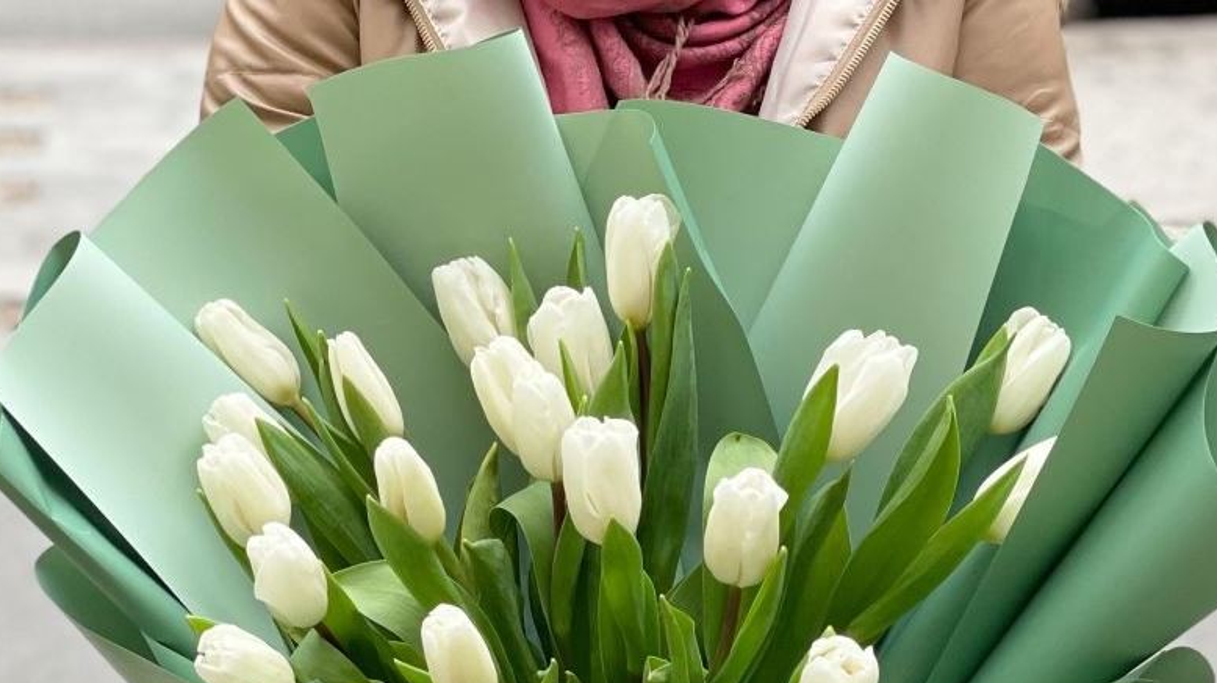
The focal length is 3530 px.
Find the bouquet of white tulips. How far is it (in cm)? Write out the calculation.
Location: (590, 538)
Edge pixels: (233, 544), (1015, 513)
Span in the image = sqrt((1015 - 233)**2 + (544 - 513)**2) = 783 px
Actual span ~ 34.2 cm
Depth = focal length * actual span / span in the image = 3530 * 34.2 / 783 = 154.2 cm
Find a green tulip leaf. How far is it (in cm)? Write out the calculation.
Location: (671, 454)
Edge pixels: (659, 588), (687, 275)
Span in the image = sqrt((687 - 659)**2 + (588 - 275)**2) = 314 px
Actual span ~ 14.1 cm
Depth = focal length * actual span / span in the image = 3530 * 14.1 / 314 = 158.5 cm
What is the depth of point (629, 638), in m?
1.532
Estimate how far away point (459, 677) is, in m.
1.453
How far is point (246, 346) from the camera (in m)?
1.588
